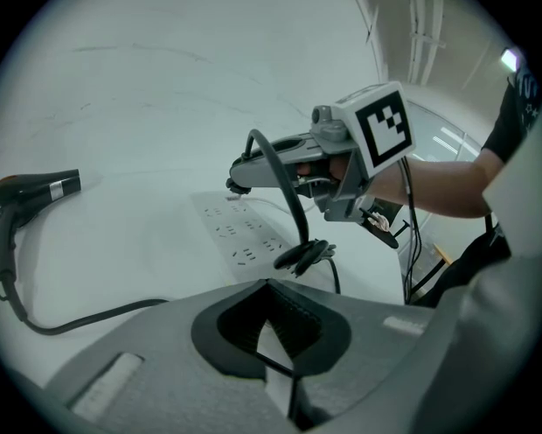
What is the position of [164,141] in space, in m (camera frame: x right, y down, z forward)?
(-0.275, -0.196, 0.257)

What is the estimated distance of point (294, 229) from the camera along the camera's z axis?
25.9 centimetres

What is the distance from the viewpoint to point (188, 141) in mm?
302

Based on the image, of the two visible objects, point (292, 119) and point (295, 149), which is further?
point (292, 119)

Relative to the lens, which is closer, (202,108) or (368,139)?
(368,139)

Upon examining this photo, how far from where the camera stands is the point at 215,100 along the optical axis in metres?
0.279

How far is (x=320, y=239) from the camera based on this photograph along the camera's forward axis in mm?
257

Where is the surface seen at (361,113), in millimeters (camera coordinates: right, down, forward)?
(68, -77, 72)

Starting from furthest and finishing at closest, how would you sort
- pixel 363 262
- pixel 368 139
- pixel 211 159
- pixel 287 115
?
pixel 287 115
pixel 211 159
pixel 363 262
pixel 368 139

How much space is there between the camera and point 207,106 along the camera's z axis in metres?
0.277

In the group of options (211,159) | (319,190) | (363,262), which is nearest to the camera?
(319,190)

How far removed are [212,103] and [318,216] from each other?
17.08 inches

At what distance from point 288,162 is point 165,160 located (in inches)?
14.29

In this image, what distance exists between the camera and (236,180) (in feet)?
0.483

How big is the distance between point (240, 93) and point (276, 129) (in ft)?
0.715

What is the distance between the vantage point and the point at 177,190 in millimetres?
241

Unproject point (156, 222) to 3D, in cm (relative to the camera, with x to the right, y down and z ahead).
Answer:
(-16.8, 0.9, 15.8)

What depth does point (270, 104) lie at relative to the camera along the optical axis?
398mm

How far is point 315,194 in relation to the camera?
0.165 meters

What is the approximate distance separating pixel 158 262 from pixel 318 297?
6.40 inches

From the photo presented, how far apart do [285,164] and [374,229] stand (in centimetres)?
179.7

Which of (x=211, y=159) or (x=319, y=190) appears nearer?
(x=319, y=190)

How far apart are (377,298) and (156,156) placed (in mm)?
567
